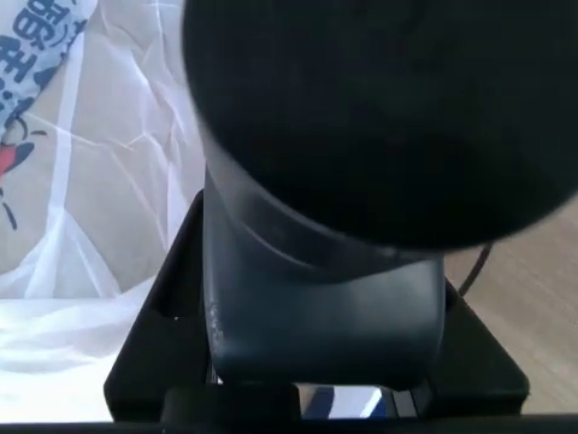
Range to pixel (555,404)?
31.0 cm

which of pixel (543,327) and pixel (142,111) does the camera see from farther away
pixel (543,327)

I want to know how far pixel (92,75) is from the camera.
24.5 cm

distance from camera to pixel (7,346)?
21.2 cm

